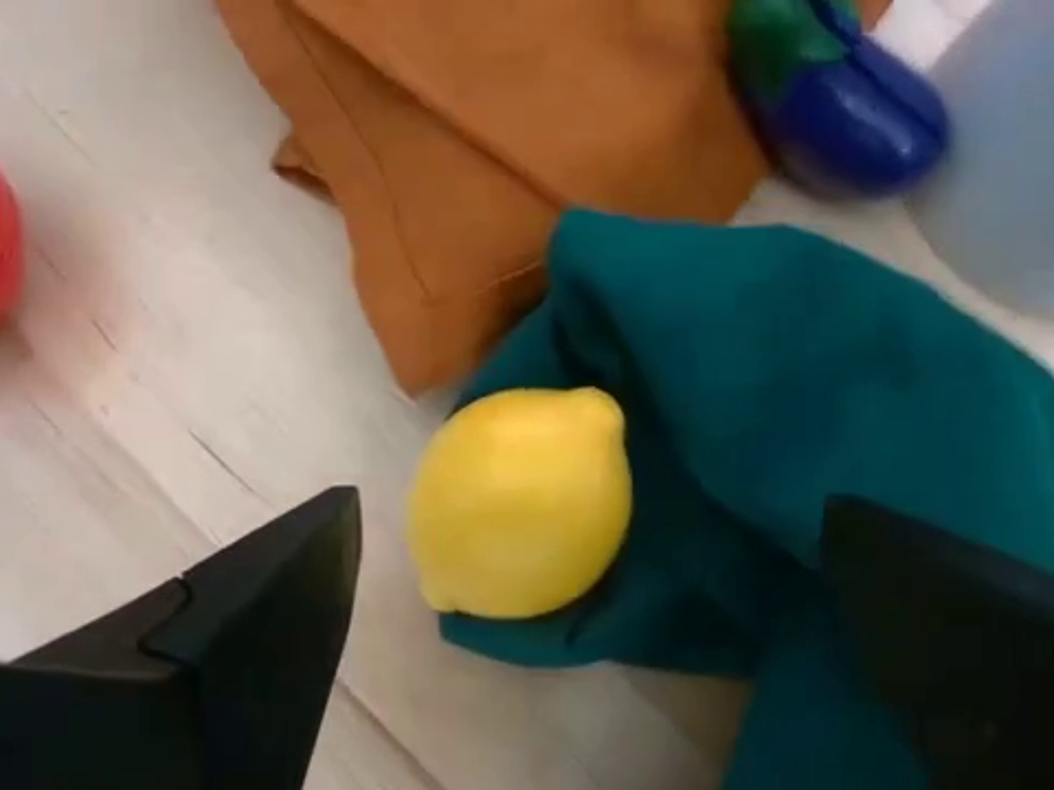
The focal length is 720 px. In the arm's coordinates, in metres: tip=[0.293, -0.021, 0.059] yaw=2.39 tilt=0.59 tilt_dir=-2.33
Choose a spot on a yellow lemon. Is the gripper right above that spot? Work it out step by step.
Yellow lemon: at (521, 492)
Going straight down, the gripper lands at: (576, 531)
Error right in the image ≈ -0.010 m
Error up in the image ≈ 0.007 m
Image right, in the arm's axes = (cos(yaw), sin(yaw)) = (cos(2.39), sin(2.39)) = (-0.731, 0.683)
Image up, in the arm's axes = (-sin(yaw), cos(yaw)) = (-0.683, -0.731)
Move = error right · image right + error up · image up = -0.010 · (-0.731, 0.683) + 0.007 · (-0.683, -0.731) = (0.003, -0.012) m
Goal = tip + move = (0.293, -0.021) + (0.003, -0.012) = (0.296, -0.033) m
Length of the move = √(0.003² + (-0.012)²) = 0.012 m
Lined up (within 0.02 m)? 0.012 < 0.02, so yes
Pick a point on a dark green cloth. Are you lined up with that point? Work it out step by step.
Dark green cloth: at (811, 385)
Going straight down, the gripper lands at: (576, 531)
Error right in the image ≈ 0.043 m
Error up in the image ≈ 0.026 m
Image right, in the arm's axes = (cos(yaw), sin(yaw)) = (cos(2.39), sin(2.39)) = (-0.731, 0.683)
Image up, in the arm's axes = (-sin(yaw), cos(yaw)) = (-0.683, -0.731)
Move = error right · image right + error up · image up = 0.043 · (-0.731, 0.683) + 0.026 · (-0.683, -0.731) = (-0.049, 0.010) m
Goal = tip + move = (0.293, -0.021) + (-0.049, 0.010) = (0.244, -0.011) m
Length of the move = √((-0.049)² + 0.010²) = 0.050 m
Lined up (within 0.02 m)? 0.050 ≥ 0.02, so no
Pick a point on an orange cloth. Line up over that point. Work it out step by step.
Orange cloth: at (497, 110)
Going straight down, the gripper lands at: (576, 531)
Error right in the image ≈ -0.015 m
Error up in the image ≈ 0.091 m
Image right, in the arm's axes = (cos(yaw), sin(yaw)) = (cos(2.39), sin(2.39)) = (-0.731, 0.683)
Image up, in the arm's axes = (-sin(yaw), cos(yaw)) = (-0.683, -0.731)
Move = error right · image right + error up · image up = -0.015 · (-0.731, 0.683) + 0.091 · (-0.683, -0.731) = (-0.051, -0.077) m
Goal = tip + move = (0.293, -0.021) + (-0.051, -0.077) = (0.242, -0.098) m
Length of the move = √((-0.051)² + (-0.077)²) = 0.092 m
Lined up to begin with (within 0.02 m)? 0.092 ≥ 0.02, so no
